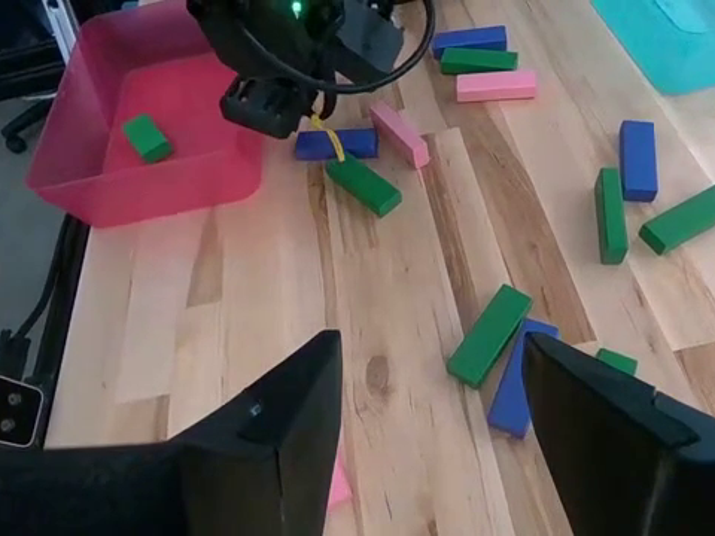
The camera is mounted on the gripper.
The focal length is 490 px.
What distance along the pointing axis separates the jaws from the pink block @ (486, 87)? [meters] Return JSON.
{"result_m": 0.392}

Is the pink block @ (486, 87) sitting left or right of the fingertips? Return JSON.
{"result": "right"}

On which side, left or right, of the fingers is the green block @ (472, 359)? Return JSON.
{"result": "right"}

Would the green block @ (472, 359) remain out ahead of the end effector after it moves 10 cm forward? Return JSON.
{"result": true}

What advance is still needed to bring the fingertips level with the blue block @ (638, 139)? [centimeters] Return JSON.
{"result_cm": 31.4}

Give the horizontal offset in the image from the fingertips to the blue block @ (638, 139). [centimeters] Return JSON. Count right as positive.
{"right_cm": 18.4}

